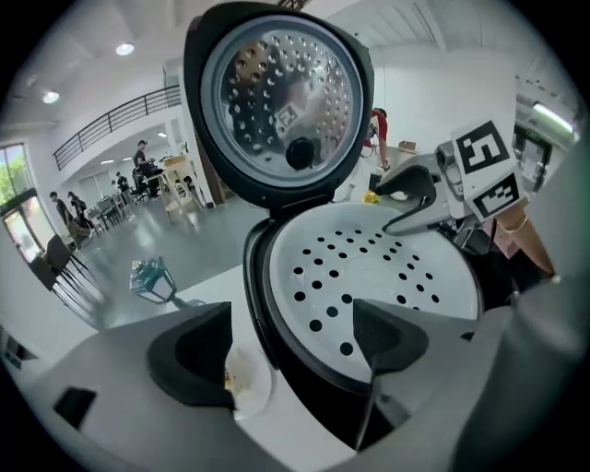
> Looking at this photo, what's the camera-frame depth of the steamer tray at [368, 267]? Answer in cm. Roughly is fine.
14 cm
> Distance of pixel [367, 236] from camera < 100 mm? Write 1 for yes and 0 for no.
0
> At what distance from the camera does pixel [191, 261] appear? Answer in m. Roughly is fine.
1.18 m
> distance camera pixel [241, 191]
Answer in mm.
156 mm
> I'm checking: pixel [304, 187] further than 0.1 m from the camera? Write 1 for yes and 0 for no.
1
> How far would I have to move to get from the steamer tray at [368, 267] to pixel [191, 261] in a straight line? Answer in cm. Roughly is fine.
153 cm
